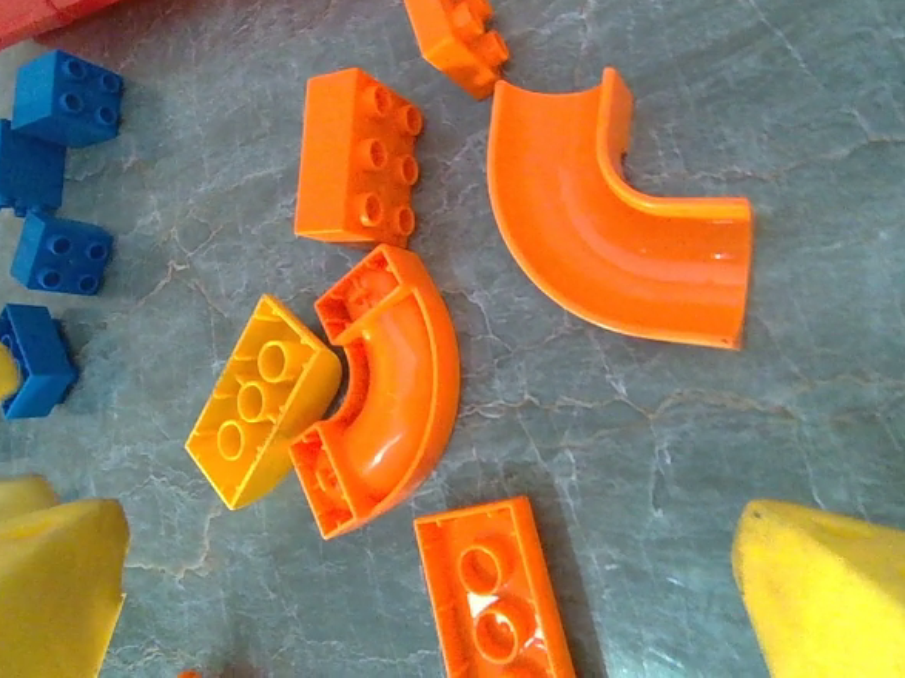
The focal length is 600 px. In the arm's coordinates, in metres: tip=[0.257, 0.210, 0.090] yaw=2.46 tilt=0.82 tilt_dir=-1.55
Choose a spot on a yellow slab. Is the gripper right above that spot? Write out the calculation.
Yellow slab: at (281, 376)
Where the gripper would land: (597, 472)
Gap right in the image: about -0.090 m
Gap up in the image: about 0.026 m
Image right, in the arm's axes = (cos(yaw), sin(yaw)) = (cos(2.46), sin(2.46)) = (-0.777, 0.630)
Image up, in the arm's axes = (-sin(yaw), cos(yaw)) = (-0.630, -0.777)
Move = gap right * image right + gap up * image up = -0.090 * (-0.777, 0.630) + 0.026 * (-0.630, -0.777) = (0.054, -0.077) m
Target = tip + move = (0.257, 0.210) + (0.054, -0.077) = (0.311, 0.133) m
Length of the move = sqrt(0.054^2 + (-0.077)^2) = 0.094 m
Lined up (within 0.02 m)? 0.094 >= 0.02, so no
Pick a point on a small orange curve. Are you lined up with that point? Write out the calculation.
Small orange curve: at (645, 265)
Where the gripper would land: (597, 472)
Gap right in the image: about 0.018 m
Gap up in the image: about 0.051 m
Image right, in the arm's axes = (cos(yaw), sin(yaw)) = (cos(2.46), sin(2.46)) = (-0.777, 0.630)
Image up, in the arm's axes = (-sin(yaw), cos(yaw)) = (-0.630, -0.777)
Move = gap right * image right + gap up * image up = 0.018 * (-0.777, 0.630) + 0.051 * (-0.630, -0.777) = (-0.046, -0.028) m
Target = tip + move = (0.257, 0.210) + (-0.046, -0.028) = (0.211, 0.182) m
Length of the move = sqrt((-0.046)^2 + (-0.028)^2) = 0.054 m
Lined up (within 0.02 m)? 0.054 >= 0.02, so no
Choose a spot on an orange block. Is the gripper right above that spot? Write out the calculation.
Orange block: at (356, 181)
Where the gripper would land: (597, 472)
Gap right in the image: about -0.056 m
Gap up in the image: about 0.081 m
Image right, in the arm's axes = (cos(yaw), sin(yaw)) = (cos(2.46), sin(2.46)) = (-0.777, 0.630)
Image up, in the arm's axes = (-sin(yaw), cos(yaw)) = (-0.630, -0.777)
Move = gap right * image right + gap up * image up = -0.056 * (-0.777, 0.630) + 0.081 * (-0.630, -0.777) = (-0.008, -0.098) m
Target = tip + move = (0.257, 0.210) + (-0.008, -0.098) = (0.249, 0.112) m
Length of the move = sqrt((-0.008)^2 + (-0.098)^2) = 0.098 m
Lined up (within 0.02 m)? 0.098 >= 0.02, so no
